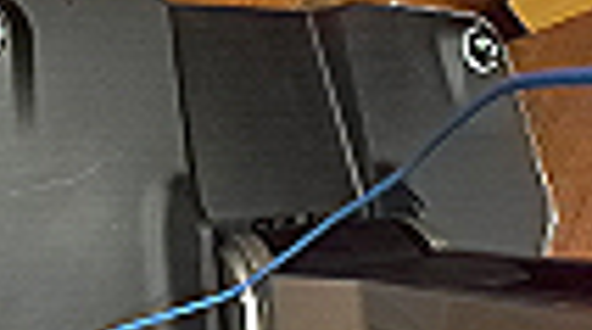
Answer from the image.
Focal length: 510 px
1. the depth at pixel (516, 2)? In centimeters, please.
108.6 cm.
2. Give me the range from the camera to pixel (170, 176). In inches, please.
16.5 in.
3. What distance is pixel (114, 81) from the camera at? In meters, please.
0.420 m.
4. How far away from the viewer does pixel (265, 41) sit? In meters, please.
0.534 m.
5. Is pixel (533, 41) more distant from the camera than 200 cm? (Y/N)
N.
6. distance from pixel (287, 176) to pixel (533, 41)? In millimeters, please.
833 mm.
